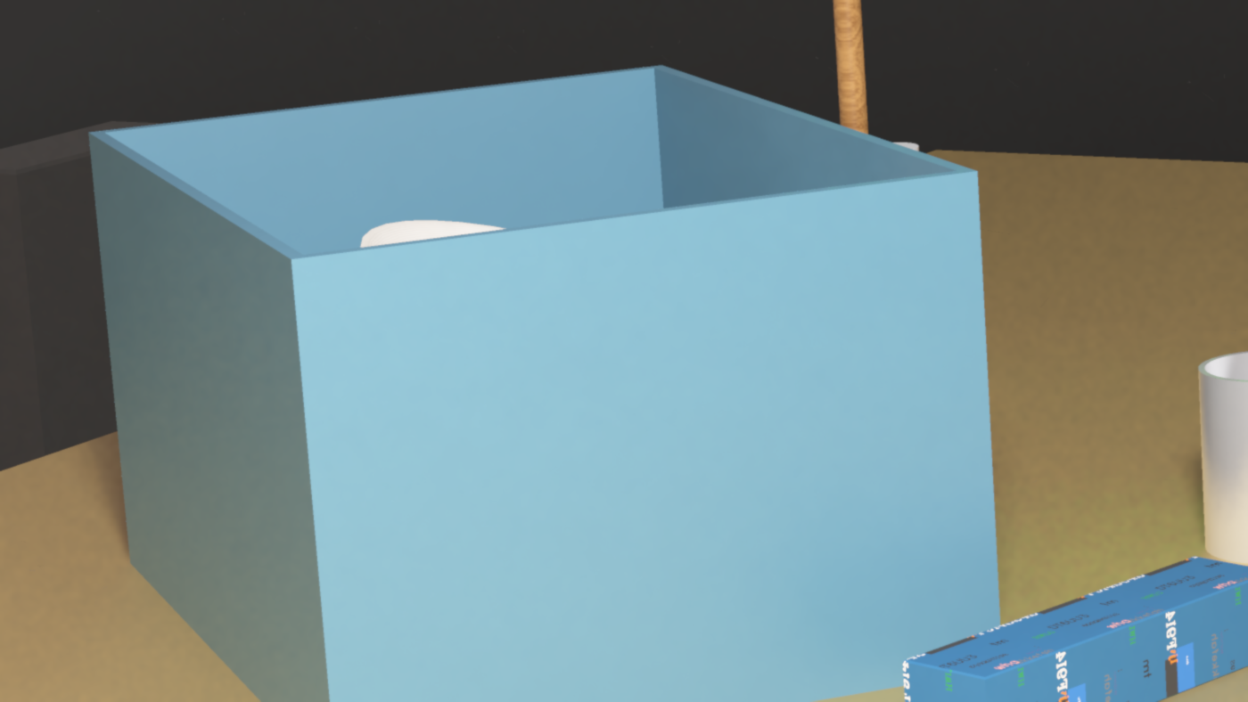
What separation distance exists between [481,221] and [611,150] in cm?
7.7

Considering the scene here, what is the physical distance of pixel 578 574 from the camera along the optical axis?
1700mm

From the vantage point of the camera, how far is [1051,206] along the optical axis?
9.321ft

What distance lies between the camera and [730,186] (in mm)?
2003

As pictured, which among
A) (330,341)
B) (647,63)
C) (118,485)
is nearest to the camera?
(330,341)

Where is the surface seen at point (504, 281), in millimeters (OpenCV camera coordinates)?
(-49, -28, 1666)

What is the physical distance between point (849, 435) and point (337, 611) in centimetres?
23.3

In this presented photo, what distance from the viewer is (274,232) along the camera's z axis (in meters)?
2.039

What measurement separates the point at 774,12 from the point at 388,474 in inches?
152.73

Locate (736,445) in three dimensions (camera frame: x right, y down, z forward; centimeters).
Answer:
(4.7, 4.0, 171.3)

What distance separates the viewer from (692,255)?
1.691m

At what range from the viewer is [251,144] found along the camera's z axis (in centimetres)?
202.8

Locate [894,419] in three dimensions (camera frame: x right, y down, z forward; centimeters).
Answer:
(11.5, 2.9, 173.4)

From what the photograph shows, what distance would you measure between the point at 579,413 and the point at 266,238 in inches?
5.84

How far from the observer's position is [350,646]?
1.673m

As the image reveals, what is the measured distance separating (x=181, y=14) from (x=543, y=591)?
4.770 metres

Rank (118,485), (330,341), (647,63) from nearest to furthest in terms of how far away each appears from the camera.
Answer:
(330,341), (118,485), (647,63)

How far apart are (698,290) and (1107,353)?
2.369 feet

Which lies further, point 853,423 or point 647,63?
point 647,63

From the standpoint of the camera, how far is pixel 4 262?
4.107 m

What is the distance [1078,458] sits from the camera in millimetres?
2131

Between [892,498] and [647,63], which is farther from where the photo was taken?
[647,63]
